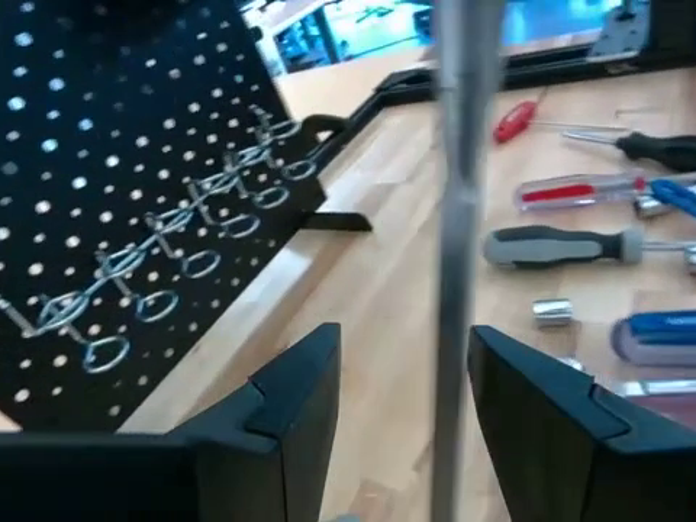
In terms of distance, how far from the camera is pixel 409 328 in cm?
32.6

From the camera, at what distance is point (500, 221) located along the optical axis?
0.386m

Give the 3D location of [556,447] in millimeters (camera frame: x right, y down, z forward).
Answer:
(30, 27, 66)

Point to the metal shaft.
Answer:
(454, 218)

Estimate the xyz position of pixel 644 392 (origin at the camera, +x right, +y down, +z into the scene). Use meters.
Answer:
(0.139, 0.062, 0.213)

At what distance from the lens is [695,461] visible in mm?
41

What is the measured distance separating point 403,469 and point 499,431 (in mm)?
179

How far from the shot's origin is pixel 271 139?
40.1 cm

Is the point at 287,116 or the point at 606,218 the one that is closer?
the point at 606,218

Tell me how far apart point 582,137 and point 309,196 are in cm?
26.4

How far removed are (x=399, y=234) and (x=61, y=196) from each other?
259 mm

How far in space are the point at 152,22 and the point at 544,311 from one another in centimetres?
31.6

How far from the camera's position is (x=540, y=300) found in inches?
11.40

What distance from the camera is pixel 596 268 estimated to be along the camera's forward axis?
12.14 inches

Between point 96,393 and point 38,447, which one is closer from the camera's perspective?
point 38,447

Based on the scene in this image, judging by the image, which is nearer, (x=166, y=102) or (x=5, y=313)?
(x=5, y=313)

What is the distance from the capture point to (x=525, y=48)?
673mm

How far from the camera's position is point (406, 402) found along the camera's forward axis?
0.916 ft
